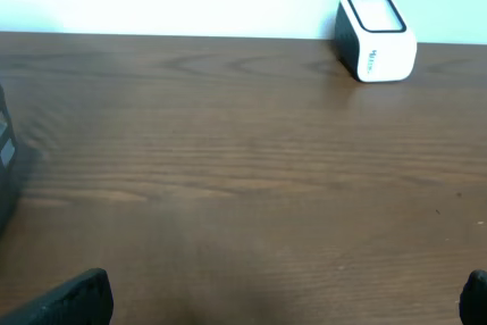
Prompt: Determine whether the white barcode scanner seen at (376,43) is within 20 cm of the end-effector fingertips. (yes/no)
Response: no

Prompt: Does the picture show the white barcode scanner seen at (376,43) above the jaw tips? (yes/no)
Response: yes

